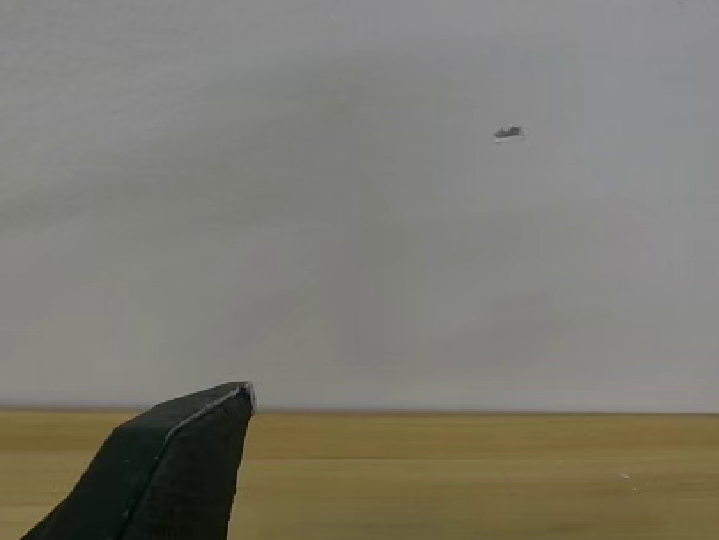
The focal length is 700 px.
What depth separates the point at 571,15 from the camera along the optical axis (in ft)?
0.674

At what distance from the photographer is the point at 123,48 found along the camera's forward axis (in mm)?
214

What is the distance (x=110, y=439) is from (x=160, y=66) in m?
0.163

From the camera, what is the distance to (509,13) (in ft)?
0.674

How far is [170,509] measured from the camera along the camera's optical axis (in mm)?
72

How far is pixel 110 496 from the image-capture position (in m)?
0.067

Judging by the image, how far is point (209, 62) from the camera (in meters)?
0.215

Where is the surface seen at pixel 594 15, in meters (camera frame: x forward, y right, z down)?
(0.205, 0.070, -0.076)

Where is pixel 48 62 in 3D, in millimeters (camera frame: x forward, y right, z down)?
(216, -90, -60)

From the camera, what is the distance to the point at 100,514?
6.5 cm

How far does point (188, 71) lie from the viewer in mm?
217

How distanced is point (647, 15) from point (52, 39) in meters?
0.175

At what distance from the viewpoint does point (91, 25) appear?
0.691 ft

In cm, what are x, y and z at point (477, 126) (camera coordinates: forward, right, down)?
(22.2, 3.8, -4.6)
